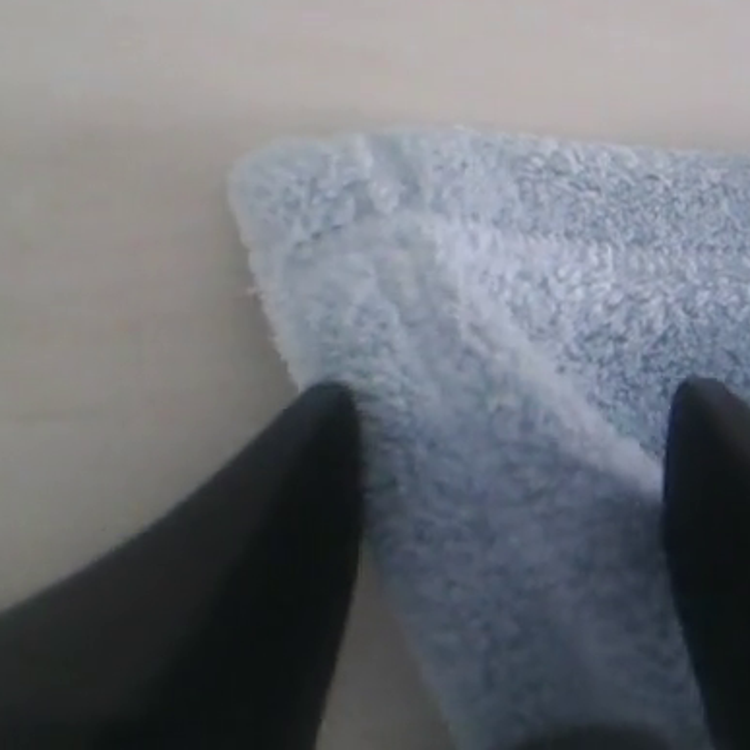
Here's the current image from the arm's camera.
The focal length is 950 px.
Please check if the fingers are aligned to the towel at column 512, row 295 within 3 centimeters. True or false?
true
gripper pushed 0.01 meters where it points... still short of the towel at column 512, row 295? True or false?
true
